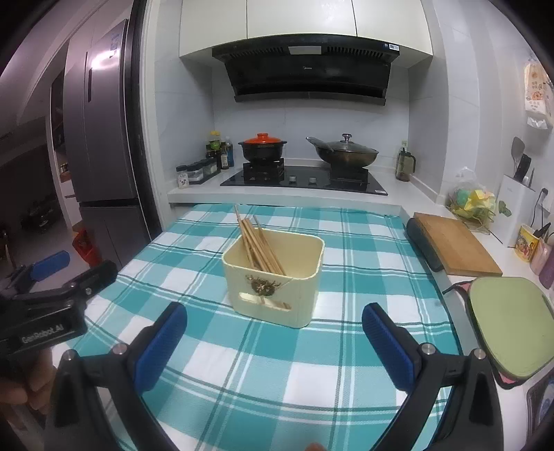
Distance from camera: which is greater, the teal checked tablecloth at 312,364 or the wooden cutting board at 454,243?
wooden cutting board
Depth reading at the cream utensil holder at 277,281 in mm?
312
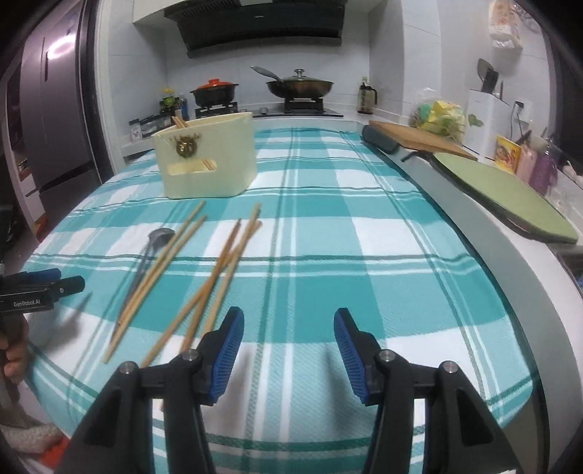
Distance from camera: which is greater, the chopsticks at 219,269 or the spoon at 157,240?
spoon
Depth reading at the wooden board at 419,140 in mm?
380
